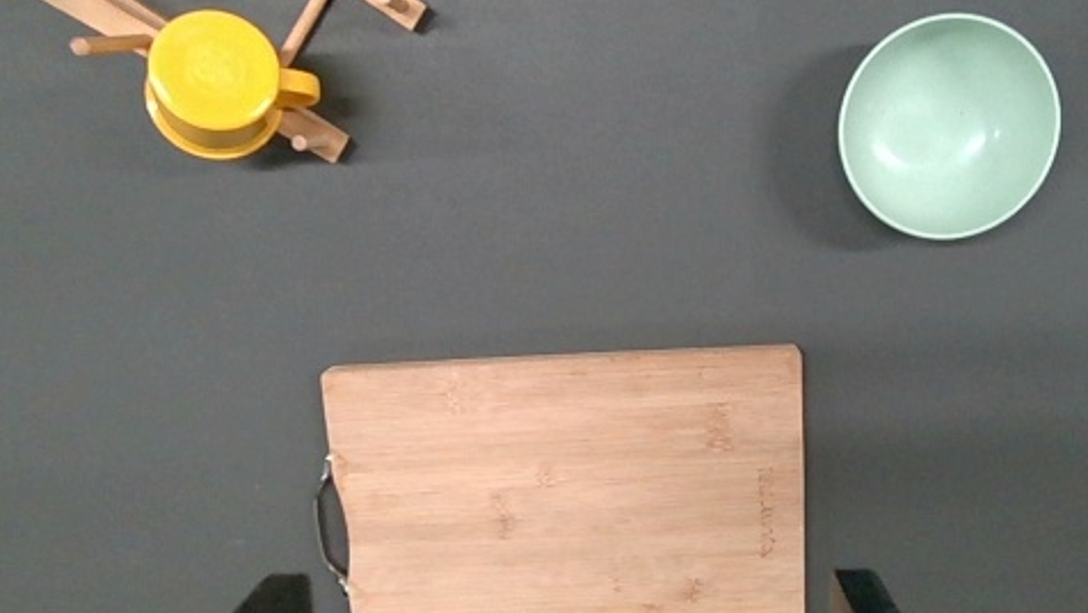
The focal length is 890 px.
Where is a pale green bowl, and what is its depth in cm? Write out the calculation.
Pixel: (952, 106)
Edge pixels: (949, 14), (949, 239)
Size in pixels = 239 − 14 = 225 px
Real size ≈ 13.6 cm
Depth = focal length × real size / size in pixels = 890 × 13.6 / 225 = 53.8 cm
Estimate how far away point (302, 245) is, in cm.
60.5
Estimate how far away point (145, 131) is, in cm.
59.0
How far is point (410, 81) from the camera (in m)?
0.583
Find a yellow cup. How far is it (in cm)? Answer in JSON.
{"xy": [220, 90], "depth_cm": 47.9}
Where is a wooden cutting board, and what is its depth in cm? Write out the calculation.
Pixel: (561, 513)
Edge pixels: (347, 523), (804, 503)
Size in pixels = √((804 − 347)² + (523 − 503)²) = 457 px
Real size ≈ 32.5 cm
Depth = focal length × real size / size in pixels = 890 × 32.5 / 457 = 63.3 cm
